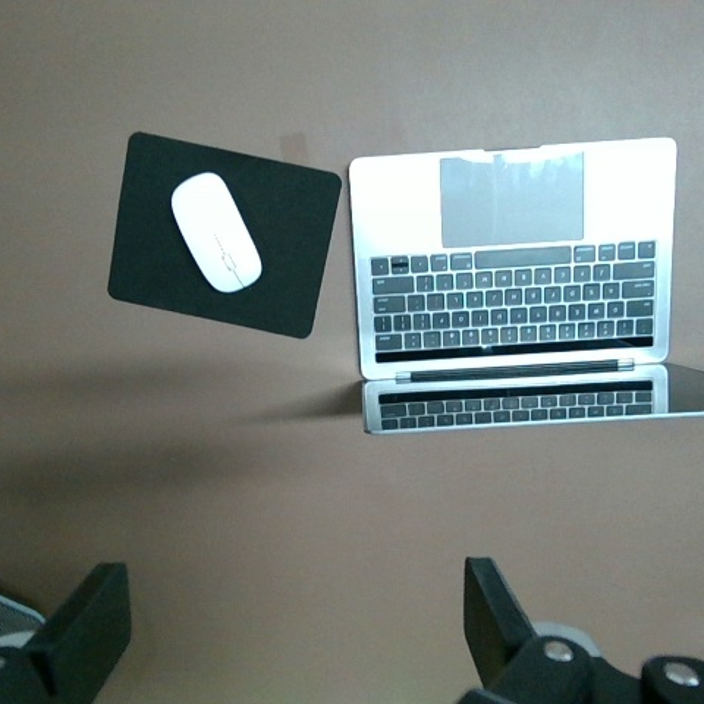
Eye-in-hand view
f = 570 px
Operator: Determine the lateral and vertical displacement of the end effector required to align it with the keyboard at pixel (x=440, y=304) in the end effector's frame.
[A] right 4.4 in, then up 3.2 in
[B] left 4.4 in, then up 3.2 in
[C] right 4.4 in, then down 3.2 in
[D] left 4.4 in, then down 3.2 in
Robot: A
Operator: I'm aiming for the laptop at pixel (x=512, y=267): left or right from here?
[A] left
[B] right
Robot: B
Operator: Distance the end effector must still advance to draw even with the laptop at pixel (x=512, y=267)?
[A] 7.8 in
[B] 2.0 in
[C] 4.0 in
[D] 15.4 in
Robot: D
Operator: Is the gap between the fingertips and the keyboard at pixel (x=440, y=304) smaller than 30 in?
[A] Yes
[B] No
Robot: A
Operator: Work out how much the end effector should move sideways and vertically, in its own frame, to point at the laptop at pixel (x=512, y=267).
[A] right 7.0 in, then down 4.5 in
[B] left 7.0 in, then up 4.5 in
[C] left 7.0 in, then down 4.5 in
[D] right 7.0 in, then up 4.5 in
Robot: D
